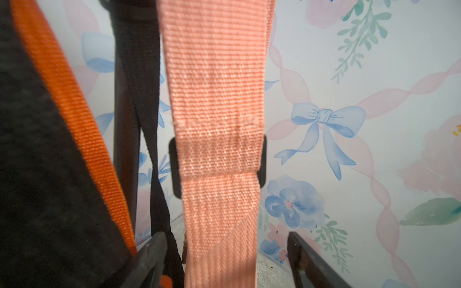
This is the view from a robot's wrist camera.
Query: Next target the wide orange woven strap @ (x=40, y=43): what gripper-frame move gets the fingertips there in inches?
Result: Left: 2.4 inches, up: 3.6 inches, back: 0.0 inches.
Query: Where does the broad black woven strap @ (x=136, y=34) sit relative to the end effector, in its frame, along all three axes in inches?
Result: Left: 1.8 inches, up: 3.9 inches, forward: 1.3 inches.
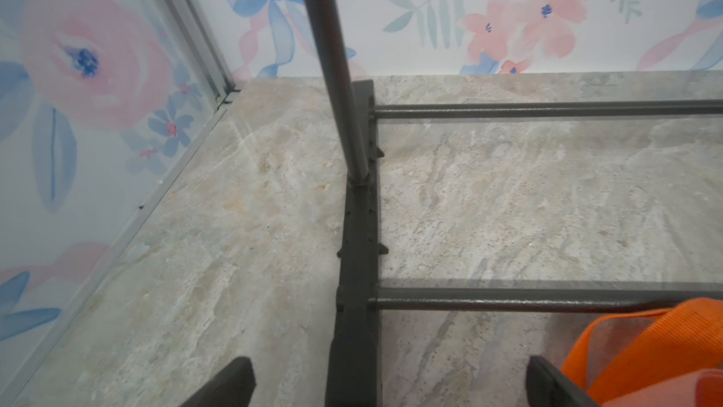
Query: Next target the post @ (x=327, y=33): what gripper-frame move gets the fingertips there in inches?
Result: Left: 1.3 inches, up: 3.8 inches, forward: 4.1 inches.
